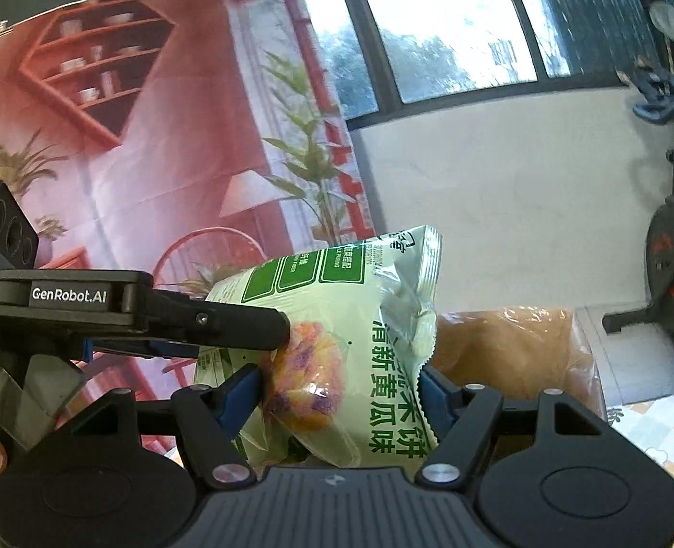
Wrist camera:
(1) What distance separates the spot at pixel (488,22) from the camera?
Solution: 120.8 centimeters.
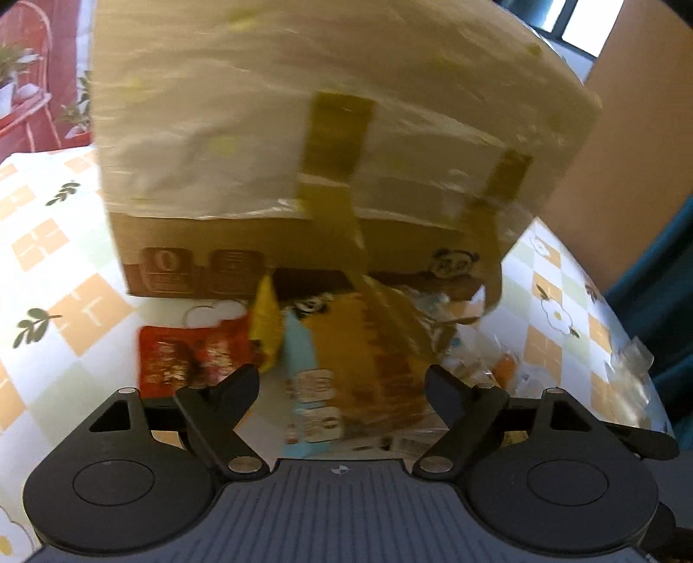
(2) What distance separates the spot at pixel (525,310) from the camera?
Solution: 30.7 centimeters.
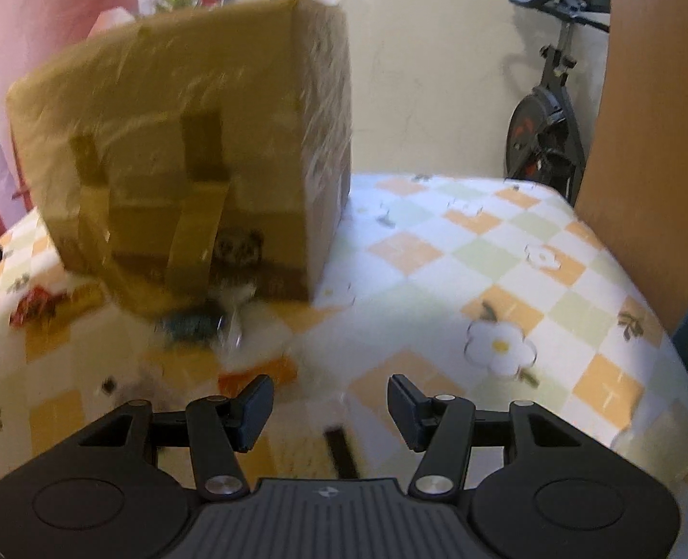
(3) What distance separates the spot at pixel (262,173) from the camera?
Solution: 20.9 centimeters.
